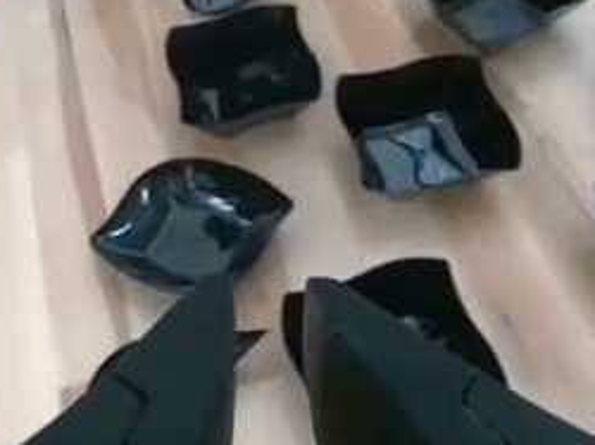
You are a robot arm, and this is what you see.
Depth of the leaf plate at pixel x=193, y=220 from the viewer in centimetres? Format: JSON

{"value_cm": 44.1}

